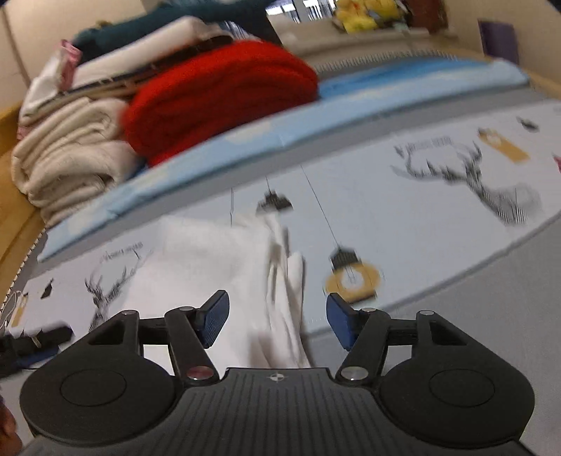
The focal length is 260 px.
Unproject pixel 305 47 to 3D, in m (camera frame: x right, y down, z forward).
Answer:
(0.123, -0.846, 0.964)

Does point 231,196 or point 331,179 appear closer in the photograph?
point 331,179

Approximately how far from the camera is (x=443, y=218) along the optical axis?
27.8 cm

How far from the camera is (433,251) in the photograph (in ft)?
0.829

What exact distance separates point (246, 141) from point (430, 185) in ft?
1.394

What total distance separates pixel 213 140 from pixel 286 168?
29.3cm

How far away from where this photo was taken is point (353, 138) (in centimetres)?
48.5

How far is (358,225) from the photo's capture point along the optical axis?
1.044ft

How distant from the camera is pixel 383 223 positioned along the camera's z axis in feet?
1.009

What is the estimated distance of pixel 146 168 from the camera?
76.4 centimetres

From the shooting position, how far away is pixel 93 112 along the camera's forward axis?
60.8cm

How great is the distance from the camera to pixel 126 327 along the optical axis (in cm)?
7.4

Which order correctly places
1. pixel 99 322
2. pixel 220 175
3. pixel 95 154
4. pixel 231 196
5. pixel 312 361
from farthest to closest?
pixel 95 154
pixel 220 175
pixel 231 196
pixel 99 322
pixel 312 361

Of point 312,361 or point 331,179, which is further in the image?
point 331,179

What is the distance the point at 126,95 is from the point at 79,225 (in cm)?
43.7

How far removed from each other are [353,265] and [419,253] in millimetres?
76

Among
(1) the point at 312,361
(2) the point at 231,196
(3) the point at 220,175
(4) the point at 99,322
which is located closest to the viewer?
(1) the point at 312,361

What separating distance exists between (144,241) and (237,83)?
454 mm

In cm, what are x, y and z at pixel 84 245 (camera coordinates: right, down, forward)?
(-51.0, 2.7, 55.6)

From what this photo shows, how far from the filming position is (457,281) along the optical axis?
8.54 inches

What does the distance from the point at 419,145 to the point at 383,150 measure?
0.227 ft

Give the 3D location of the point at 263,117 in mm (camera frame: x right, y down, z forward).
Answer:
(-42, -333, 694)

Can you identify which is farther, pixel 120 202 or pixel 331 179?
pixel 120 202
